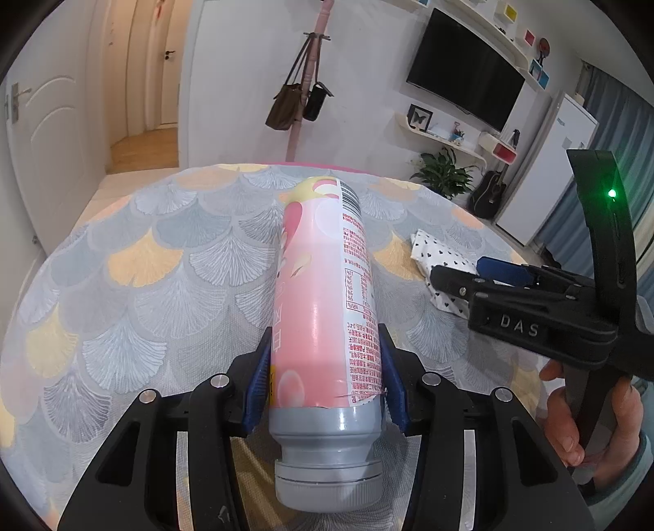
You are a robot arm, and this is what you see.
### Distance of the patterned tablecloth @ (135, 262) from camera < 100 mm? Return a boolean.
False

### Distance of the bag @ (437, 253) from the lens? I need it in mm.
195

### I'd like the distance from the camera to the spot at pixel (213, 139). I need it in mm.
1257

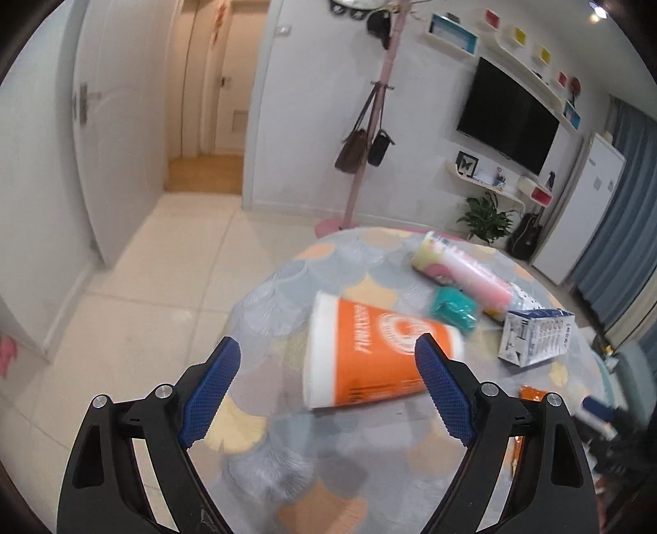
### Distance of the TV @ (509, 111) from camera < 600 mm? Return a boolean.
False

### Distance of the round table @ (328, 452) from the lens? I need it in mm.
142

### I'd like the distance from the camera to the orange paper cup @ (369, 357). I need it in mm.
154

